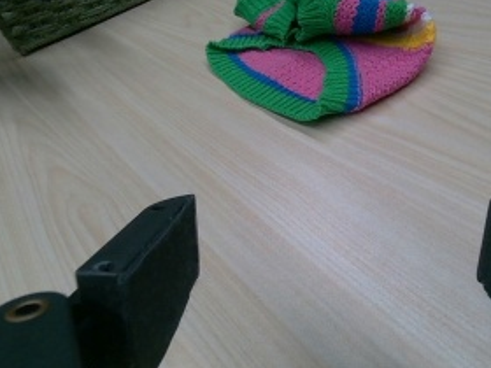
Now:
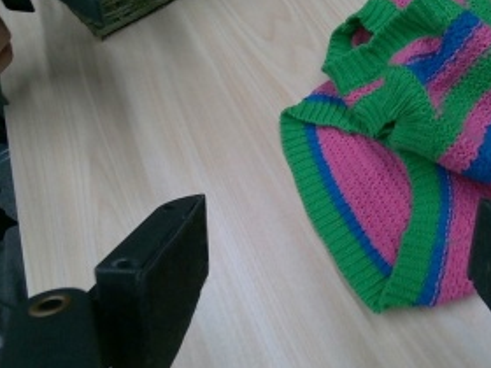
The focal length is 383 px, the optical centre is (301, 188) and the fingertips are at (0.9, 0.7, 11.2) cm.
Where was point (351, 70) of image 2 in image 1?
out of view
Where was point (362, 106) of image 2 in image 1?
[271, 19]
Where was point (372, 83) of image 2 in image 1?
[275, 6]
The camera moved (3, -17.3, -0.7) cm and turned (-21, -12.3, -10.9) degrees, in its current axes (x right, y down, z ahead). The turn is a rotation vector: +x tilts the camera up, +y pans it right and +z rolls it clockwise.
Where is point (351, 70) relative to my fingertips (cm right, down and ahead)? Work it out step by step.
Same point in image 1: out of view, so can't triangulate
Estimated depth: about 23.0 cm
Right of the camera = (x - centre x) * depth / focal length = (351 - 301) * 23.0 / 383 = 3.0 cm
Down from the camera = (y - centre y) * depth / focal length = (70 - 188) * 23.0 / 383 = -7.1 cm
Offset = (right, down, depth) - fingertips = (3.0, -7.1, 23.0) - (0.9, 0.7, 11.2) = (2.1, -7.8, 11.8) cm
Would the fingertips close on that exact spot? no
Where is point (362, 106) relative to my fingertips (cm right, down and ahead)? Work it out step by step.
Same point in image 1: (271, 19)
Lens distortion: small
Without the rotation = (271, 19) rotated by (21, 12.3, 10.9) degrees = (417, -192)
Disparity in y = -192 - 106 = -298 px
Pixels from centre = -192 - 188 = -380 px
Depth = (focal length * move down - pixels from centre * move ahead) / disparity = (383 * (-17.3) - (-380) * (-0.7)) / (-298) = (-6625.9 - 266) / (-298) = -6891.9 / (-298) = 23.1 cm
Right of the camera = (x - centre x) * depth / focal length = (362 - 301) * 23.1 / 383 = 3.7 cm
Down from the camera = (y - centre y) * depth / focal length = (106 - 188) * 23.1 / 383 = -4.9 cm
Offset = (right, down, depth) - fingertips = (3.7, -4.9, 23.1) - (0.9, 0.7, 11.2) = (2.8, -5.6, 11.9) cm
Would the fingertips close on that exact spot? no
